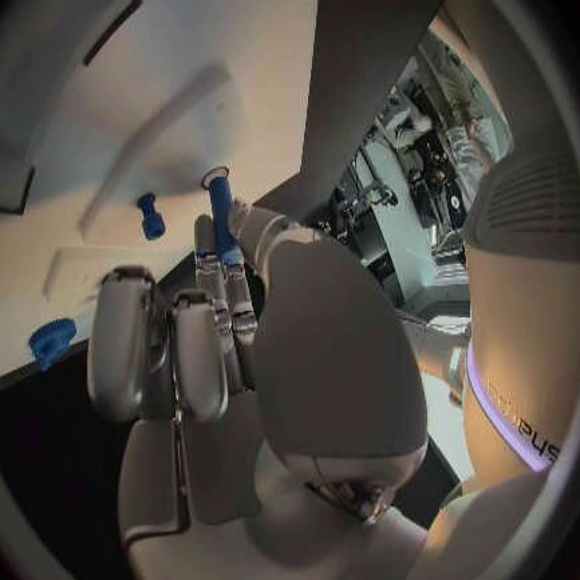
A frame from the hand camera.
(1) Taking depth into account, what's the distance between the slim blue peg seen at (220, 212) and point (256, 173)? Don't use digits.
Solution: Six centimetres.
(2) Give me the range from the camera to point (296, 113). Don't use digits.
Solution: Eleven centimetres.
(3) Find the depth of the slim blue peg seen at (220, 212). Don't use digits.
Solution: Twelve centimetres.
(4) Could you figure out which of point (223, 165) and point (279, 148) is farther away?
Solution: Point (279, 148).
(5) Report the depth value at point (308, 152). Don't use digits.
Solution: Eighteen centimetres.
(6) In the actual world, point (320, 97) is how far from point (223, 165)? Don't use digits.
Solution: Nine centimetres.
